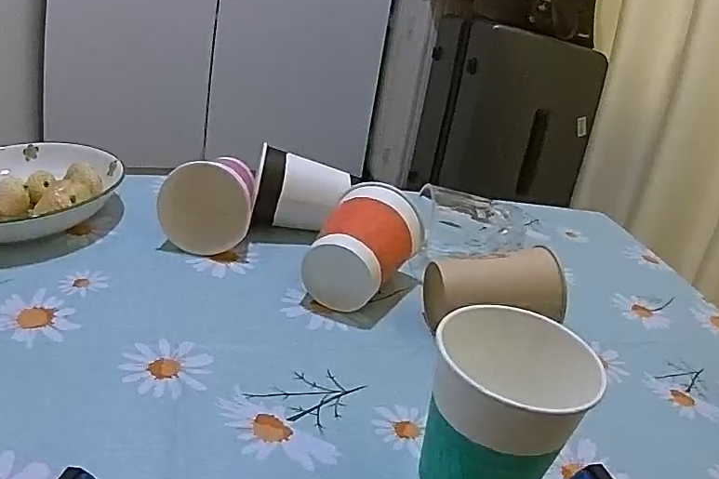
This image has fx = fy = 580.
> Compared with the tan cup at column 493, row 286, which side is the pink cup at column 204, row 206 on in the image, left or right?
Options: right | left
left
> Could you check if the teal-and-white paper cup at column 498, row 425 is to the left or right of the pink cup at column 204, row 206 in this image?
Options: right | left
right
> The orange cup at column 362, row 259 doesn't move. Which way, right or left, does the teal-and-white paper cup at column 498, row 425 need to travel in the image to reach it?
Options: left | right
left
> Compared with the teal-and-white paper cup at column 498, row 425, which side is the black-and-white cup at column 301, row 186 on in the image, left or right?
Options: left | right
left
